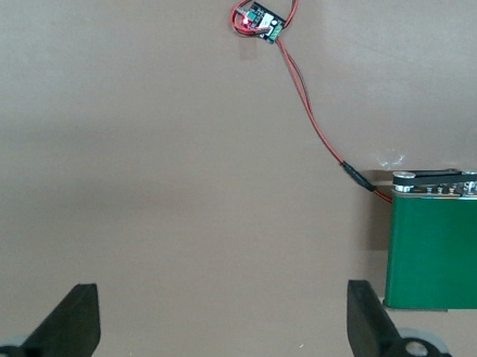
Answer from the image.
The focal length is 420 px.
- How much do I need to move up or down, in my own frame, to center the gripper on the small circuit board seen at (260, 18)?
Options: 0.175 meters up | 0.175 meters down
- 0.175 meters up
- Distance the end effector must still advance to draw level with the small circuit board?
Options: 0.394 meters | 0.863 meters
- 0.394 meters
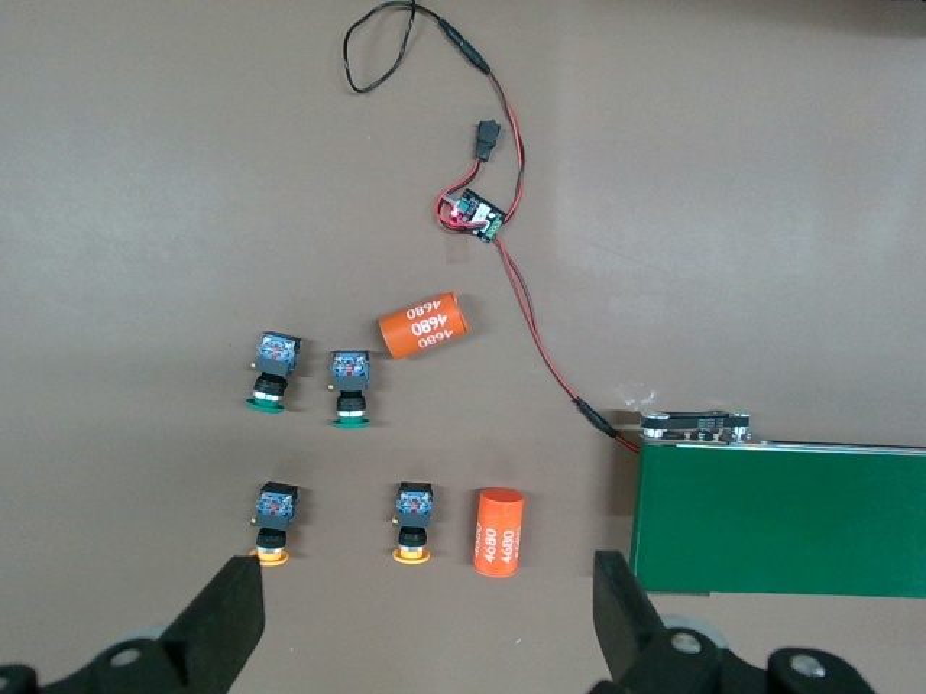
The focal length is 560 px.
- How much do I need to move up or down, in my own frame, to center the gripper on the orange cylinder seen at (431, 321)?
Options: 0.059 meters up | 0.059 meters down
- 0.059 meters up
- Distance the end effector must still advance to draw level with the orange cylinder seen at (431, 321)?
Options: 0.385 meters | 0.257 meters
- 0.385 meters
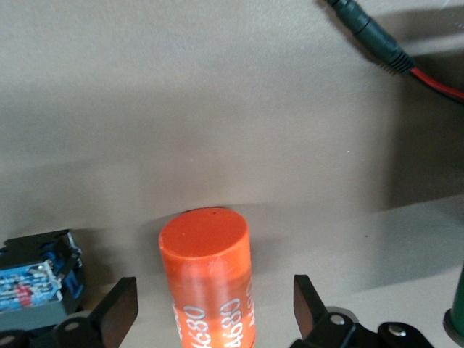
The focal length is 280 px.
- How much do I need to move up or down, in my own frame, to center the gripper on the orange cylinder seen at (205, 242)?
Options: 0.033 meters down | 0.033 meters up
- 0.033 meters up
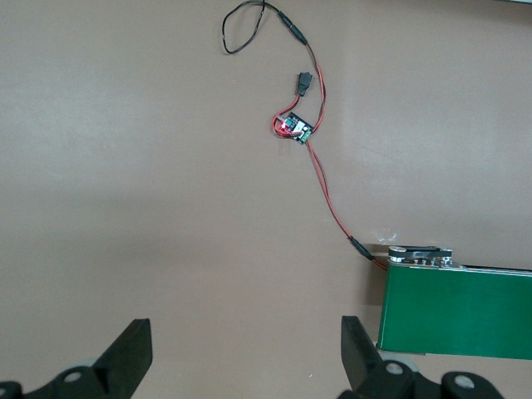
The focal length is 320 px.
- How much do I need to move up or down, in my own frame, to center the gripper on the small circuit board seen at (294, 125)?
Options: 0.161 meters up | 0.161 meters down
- 0.161 meters up
